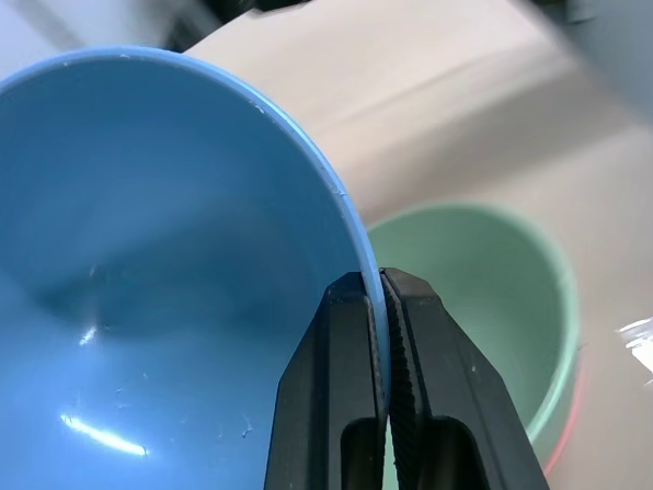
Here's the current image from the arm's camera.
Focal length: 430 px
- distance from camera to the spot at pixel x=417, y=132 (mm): 332
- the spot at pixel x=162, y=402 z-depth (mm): 130
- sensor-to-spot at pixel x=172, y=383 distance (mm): 131
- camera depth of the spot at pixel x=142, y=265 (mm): 132
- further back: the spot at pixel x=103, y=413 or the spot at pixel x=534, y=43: spot at pixel x=534, y=43
